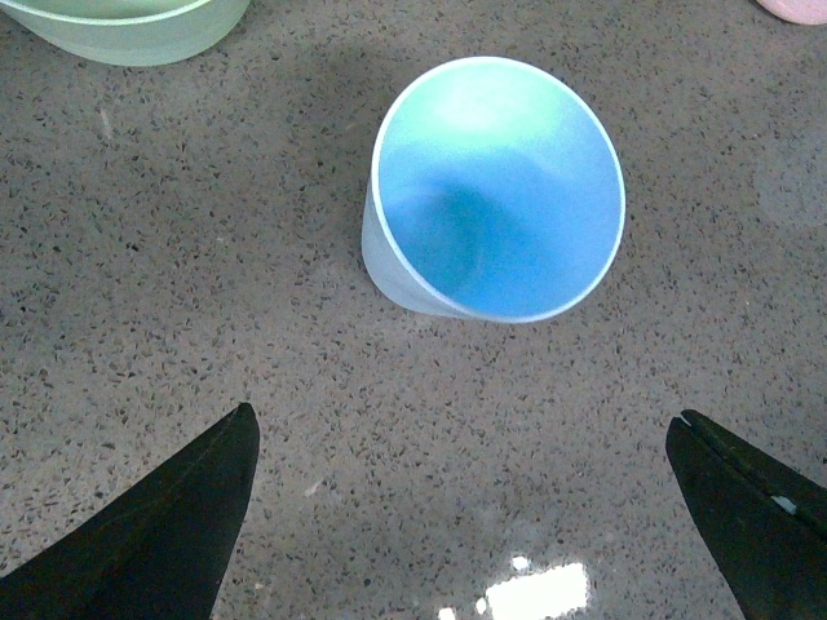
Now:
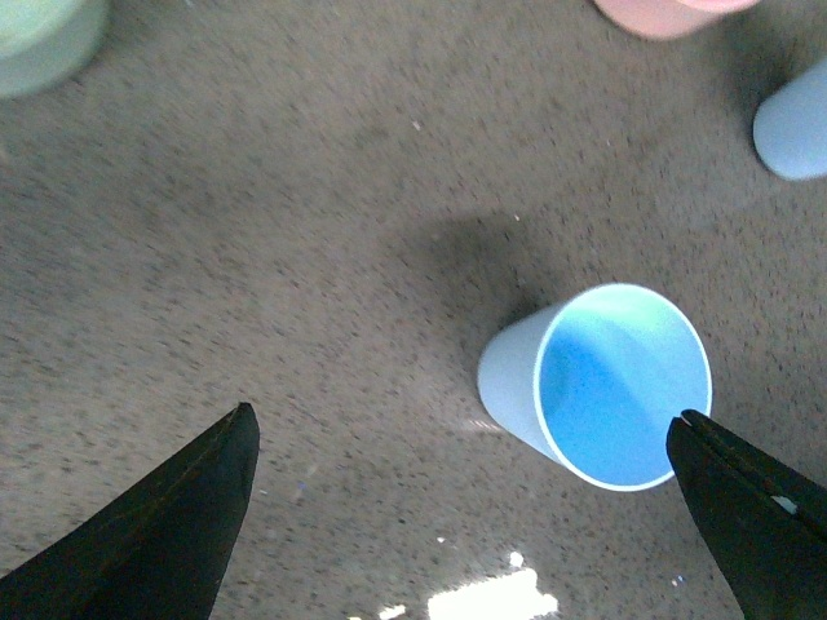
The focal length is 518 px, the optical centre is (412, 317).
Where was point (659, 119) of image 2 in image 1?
[806, 112]
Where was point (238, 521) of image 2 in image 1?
on the gripper
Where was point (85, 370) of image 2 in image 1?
[236, 370]
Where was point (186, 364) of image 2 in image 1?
[341, 366]
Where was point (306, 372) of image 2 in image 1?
[465, 377]
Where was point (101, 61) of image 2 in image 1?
[247, 31]
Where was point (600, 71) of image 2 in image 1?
[746, 60]
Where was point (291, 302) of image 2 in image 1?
hidden
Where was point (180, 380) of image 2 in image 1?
[334, 383]
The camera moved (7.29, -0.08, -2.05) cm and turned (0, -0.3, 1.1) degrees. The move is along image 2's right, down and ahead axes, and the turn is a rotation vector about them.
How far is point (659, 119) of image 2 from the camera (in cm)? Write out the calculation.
Match in image 1: (806, 112)
Lens distortion: small
Corrected for the turn = (806, 112) rotated by (0, 0.3, -1.1) degrees = (806, 104)
Parallax in x = 806 - 659 = 147 px
Pixels from centre = 806 - 412 = 394 px
Depth = (focal length * move right - pixels from centre * move ahead) / parallax = (518 * 7.29 - 394 * (-2.05)) / 147 = (3776.22 - (-807.7)) / 147 = 4583.92 / 147 = 31.2 cm
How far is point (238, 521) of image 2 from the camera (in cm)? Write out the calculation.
Match in image 1: it moves with the camera, so can't triangulate
Estimated depth ≈ 9.3 cm
